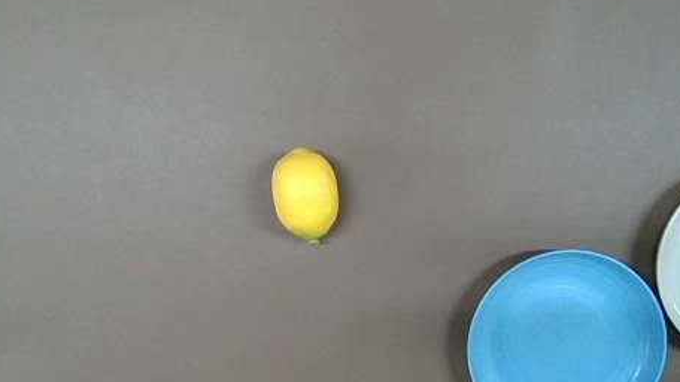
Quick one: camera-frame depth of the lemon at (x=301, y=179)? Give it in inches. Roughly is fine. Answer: Roughly 21 inches
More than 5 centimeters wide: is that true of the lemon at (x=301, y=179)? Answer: Yes
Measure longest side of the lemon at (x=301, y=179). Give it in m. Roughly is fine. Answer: Roughly 0.09 meters
